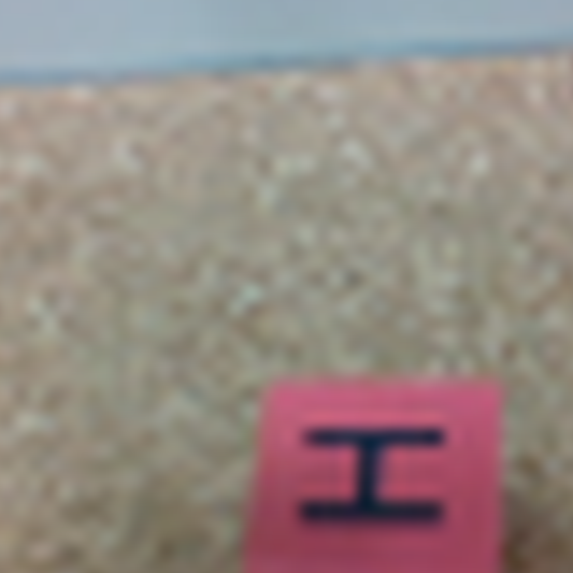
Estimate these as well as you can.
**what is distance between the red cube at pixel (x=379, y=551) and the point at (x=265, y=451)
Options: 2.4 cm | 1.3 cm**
2.4 cm

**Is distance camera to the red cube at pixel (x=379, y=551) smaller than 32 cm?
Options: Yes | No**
Yes

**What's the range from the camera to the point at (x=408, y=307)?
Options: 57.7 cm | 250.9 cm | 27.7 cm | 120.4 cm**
27.7 cm

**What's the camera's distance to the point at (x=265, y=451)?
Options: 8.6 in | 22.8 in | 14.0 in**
8.6 in

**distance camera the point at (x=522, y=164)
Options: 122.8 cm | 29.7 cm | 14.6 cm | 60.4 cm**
29.7 cm

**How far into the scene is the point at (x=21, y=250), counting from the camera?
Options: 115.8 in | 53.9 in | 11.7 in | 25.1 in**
11.7 in

